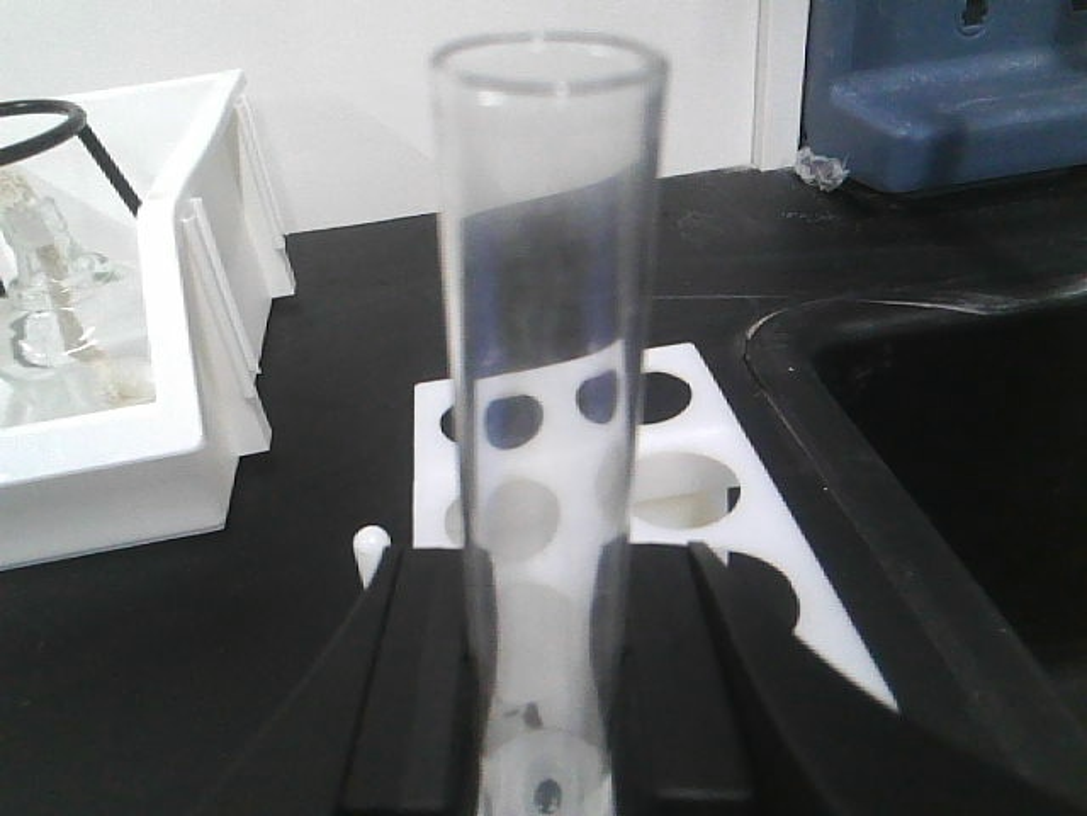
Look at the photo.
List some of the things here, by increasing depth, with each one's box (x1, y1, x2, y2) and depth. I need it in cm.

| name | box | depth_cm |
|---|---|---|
| white rack with holes | [413, 343, 893, 706] | 16.2 |
| white rack with holes | [0, 71, 294, 566] | 29.1 |
| blue plastic container | [803, 0, 1087, 192] | 48.4 |
| crumpled clear plastic | [793, 146, 849, 192] | 49.7 |

